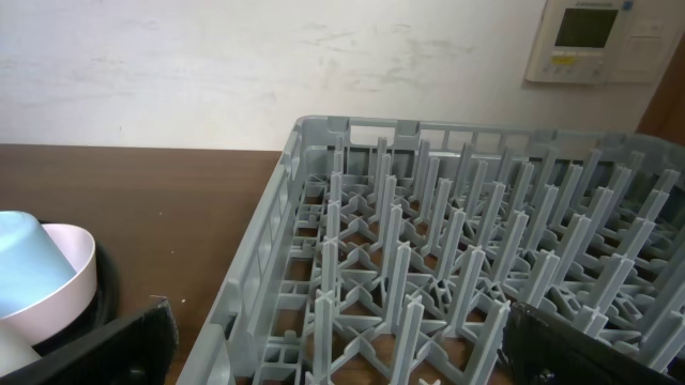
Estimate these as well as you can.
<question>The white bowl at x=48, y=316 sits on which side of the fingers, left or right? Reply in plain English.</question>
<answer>In this image, the white bowl at x=48, y=316 sits on the gripper's left.</answer>
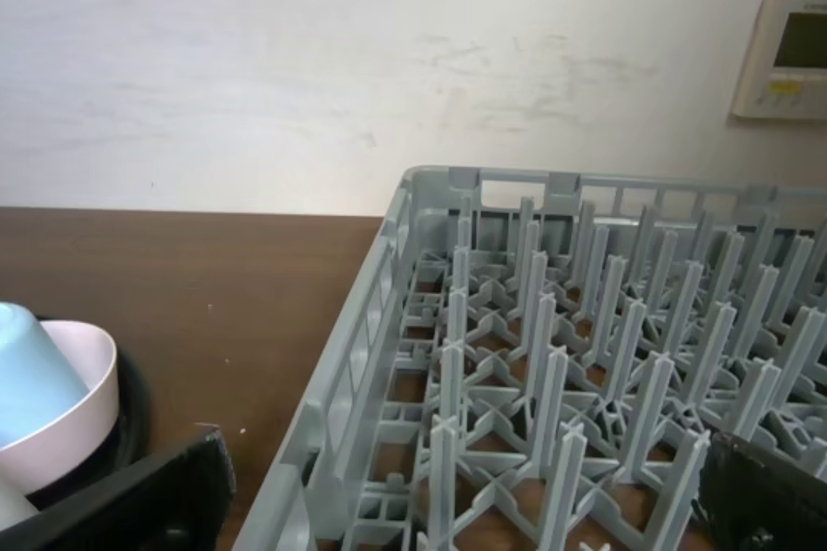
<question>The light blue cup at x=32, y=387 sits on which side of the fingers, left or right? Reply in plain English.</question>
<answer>In this image, the light blue cup at x=32, y=387 sits on the gripper's left.</answer>
